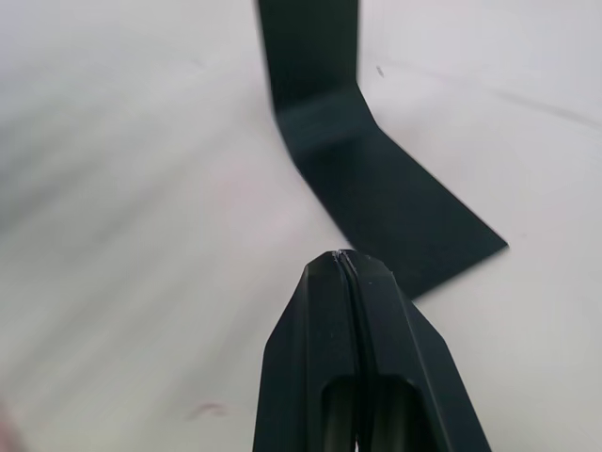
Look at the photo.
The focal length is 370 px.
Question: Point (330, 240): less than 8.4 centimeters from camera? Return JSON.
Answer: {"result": false}

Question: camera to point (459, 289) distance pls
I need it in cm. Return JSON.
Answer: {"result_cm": 14.6}

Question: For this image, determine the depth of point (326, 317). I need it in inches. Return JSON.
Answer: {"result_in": 2.6}

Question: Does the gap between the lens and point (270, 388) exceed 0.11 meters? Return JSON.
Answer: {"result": false}

